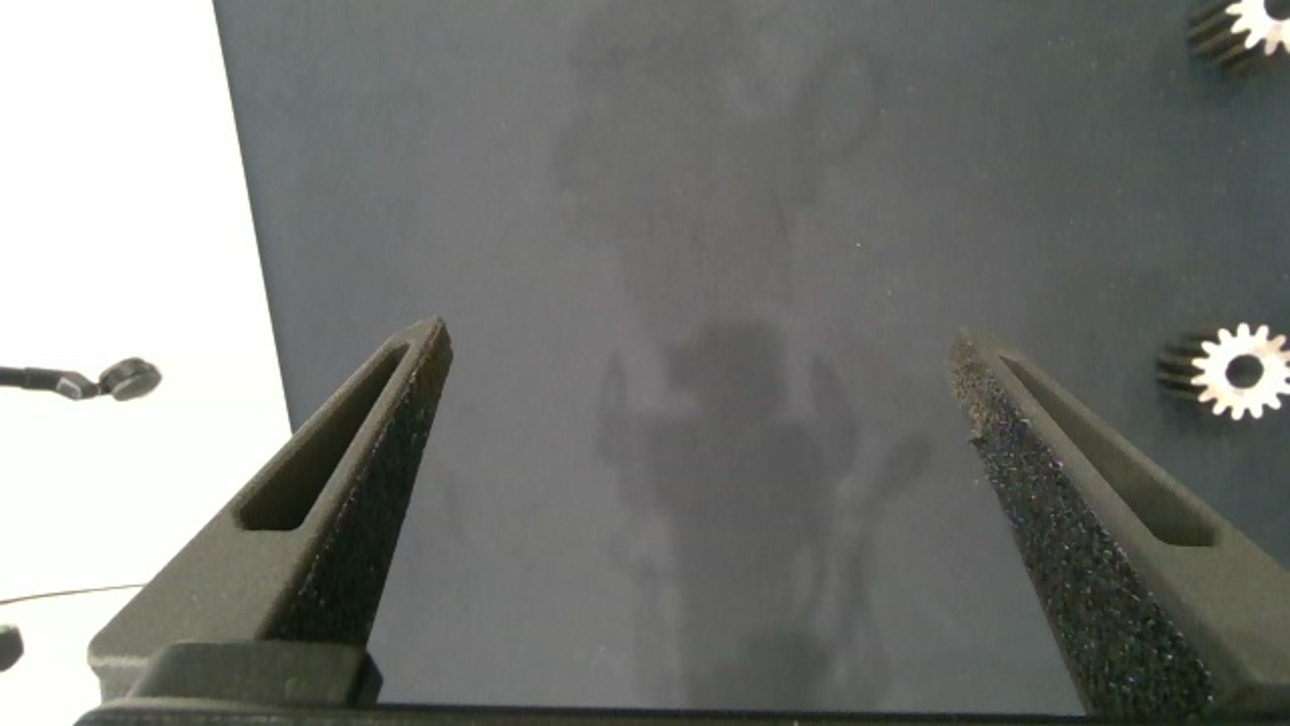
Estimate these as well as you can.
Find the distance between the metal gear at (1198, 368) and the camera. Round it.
29 cm
